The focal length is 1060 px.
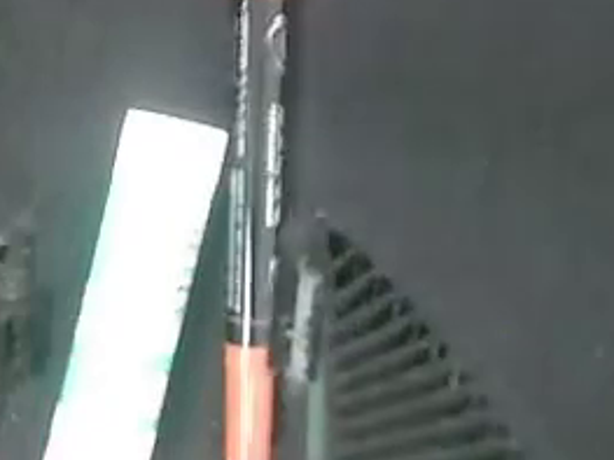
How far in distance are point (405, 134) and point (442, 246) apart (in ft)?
0.082

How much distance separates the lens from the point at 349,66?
8.83 inches

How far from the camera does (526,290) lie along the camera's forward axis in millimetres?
239

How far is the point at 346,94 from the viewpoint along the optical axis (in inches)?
8.86

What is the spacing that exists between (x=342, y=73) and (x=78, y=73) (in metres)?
0.055

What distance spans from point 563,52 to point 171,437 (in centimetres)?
11.6

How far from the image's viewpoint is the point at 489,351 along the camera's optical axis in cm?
23.9

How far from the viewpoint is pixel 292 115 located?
0.222 metres

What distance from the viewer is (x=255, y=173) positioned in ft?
0.710

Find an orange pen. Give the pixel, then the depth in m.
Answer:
(257,113), 0.217 m

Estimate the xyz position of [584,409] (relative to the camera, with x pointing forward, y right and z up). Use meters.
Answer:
(0.246, 0.058, -0.038)

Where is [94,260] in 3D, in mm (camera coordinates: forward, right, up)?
(212, -42, -6)

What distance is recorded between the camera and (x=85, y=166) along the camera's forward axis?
0.212 m

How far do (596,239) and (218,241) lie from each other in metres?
0.082

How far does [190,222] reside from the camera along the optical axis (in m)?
0.207

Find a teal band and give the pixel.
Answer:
[131,323]
